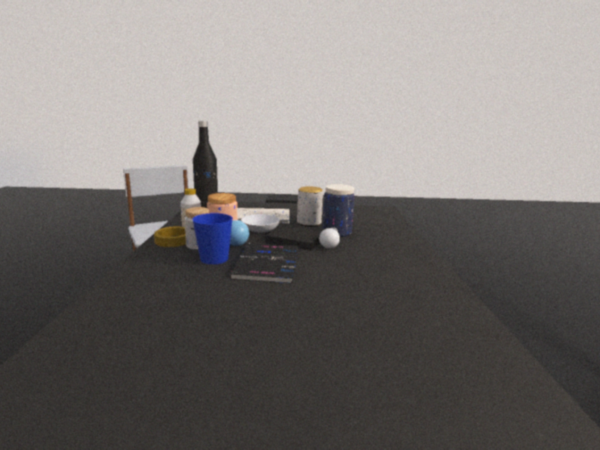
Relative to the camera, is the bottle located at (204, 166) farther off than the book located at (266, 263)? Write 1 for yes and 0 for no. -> 1
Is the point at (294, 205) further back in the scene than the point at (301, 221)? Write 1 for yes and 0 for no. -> 1
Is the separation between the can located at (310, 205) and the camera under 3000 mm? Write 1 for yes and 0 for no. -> 1
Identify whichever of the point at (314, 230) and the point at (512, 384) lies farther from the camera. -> The point at (314, 230), I'd say.
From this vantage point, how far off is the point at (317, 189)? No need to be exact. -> Its depth is about 1135 mm.
